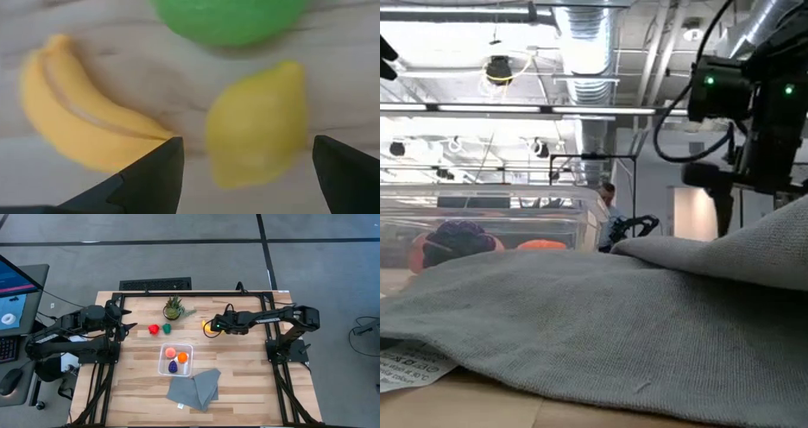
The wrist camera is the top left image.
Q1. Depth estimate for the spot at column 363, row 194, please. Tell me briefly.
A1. Maybe 2.8 inches.

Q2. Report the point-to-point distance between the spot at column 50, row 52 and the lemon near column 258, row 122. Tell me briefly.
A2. About 4.6 inches apart.

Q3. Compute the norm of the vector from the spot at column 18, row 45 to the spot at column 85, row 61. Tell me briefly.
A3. Just about 2.0 inches.

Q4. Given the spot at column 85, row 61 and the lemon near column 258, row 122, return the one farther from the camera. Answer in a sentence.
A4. The farther one is the spot at column 85, row 61.

